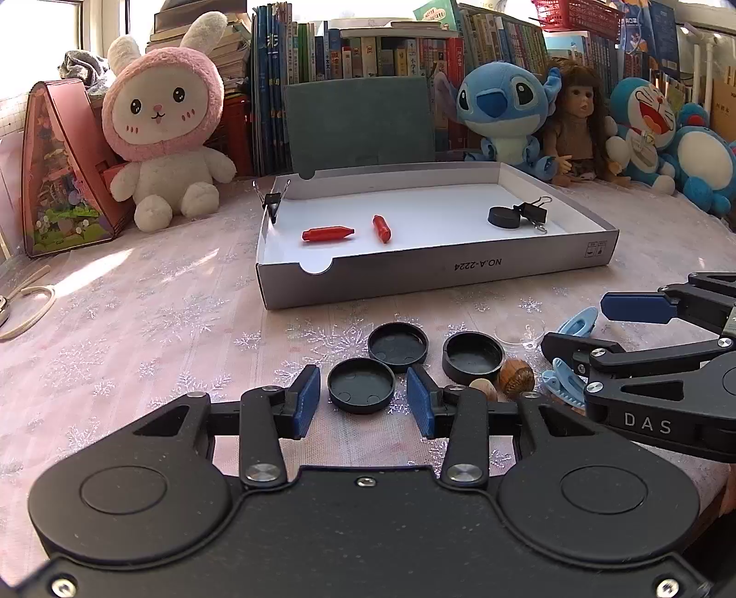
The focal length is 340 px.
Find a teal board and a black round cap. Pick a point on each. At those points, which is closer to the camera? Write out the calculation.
Teal board: at (359, 124), depth ≈ 45.5 cm
Black round cap: at (361, 384), depth ≈ 16.8 cm
Compare the depths: 16.8 < 45.5
Closer: black round cap
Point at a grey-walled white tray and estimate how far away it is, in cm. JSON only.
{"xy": [437, 269], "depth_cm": 22.6}
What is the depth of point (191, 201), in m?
0.37
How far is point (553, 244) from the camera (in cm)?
23.3
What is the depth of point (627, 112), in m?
0.45
